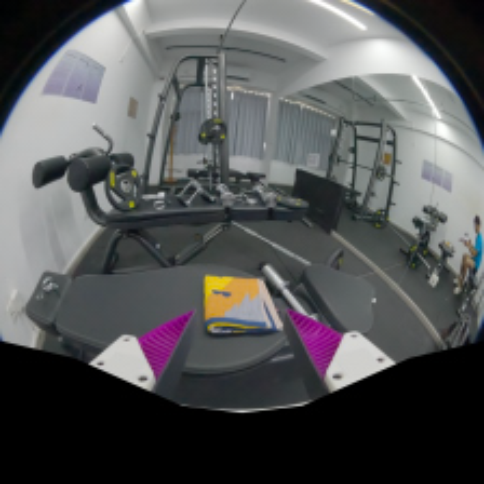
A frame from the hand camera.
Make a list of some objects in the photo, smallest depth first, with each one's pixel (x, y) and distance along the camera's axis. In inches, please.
black weight bench: [89, 312]; 14.0 in
folded colorful towel: [232, 305]; 18.7 in
black weight bench: [91, 167]; 21.2 in
black weight plate: [122, 180]; 31.0 in
black flat screen: [325, 197]; 99.1 in
gray curtain: [245, 111]; 159.7 in
gray curtain: [301, 132]; 182.7 in

